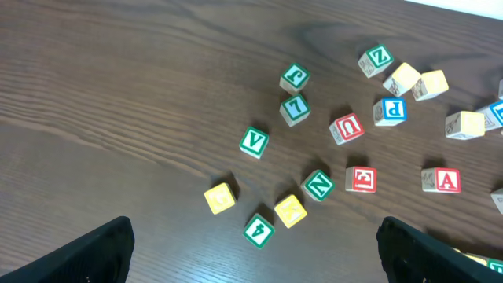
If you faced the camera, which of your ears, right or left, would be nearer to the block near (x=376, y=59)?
left
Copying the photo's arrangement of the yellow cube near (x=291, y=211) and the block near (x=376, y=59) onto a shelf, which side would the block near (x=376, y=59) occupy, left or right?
right
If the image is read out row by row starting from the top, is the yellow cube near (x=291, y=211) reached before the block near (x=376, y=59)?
no
